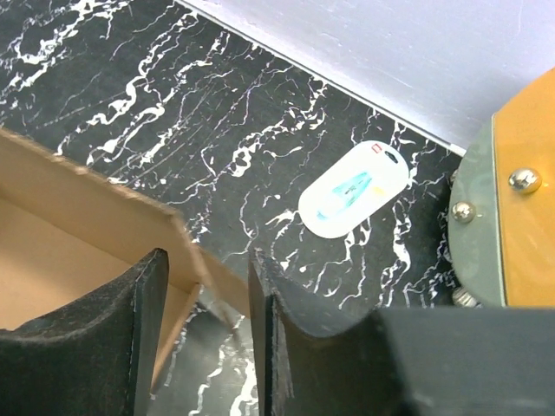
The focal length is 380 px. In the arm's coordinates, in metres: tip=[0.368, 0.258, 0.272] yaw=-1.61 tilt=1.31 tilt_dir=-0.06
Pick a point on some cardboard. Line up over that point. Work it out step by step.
Cardboard: at (29, 230)
Going straight down, the gripper lands at: (197, 335)
Error right in the picture ≈ -0.184 m
Error up in the picture ≈ 0.107 m
Picture right, in the arm's axes = (cos(yaw), sin(yaw)) = (cos(-1.61), sin(-1.61)) = (-0.039, -0.999)
Picture up, in the arm's axes = (-sin(yaw), cos(yaw)) = (0.999, -0.039)
Move = error right × picture right + error up × picture up = -0.184 × (-0.039, -0.999) + 0.107 × (0.999, -0.039) = (0.114, 0.180) m
New position = tip + move = (0.368, 0.258) + (0.114, 0.180) = (0.482, 0.438) m
Length of the move = √(0.114² + 0.180²) = 0.213 m
Lined up before the move (within 0.02 m)? 0.213 ≥ 0.02, so no
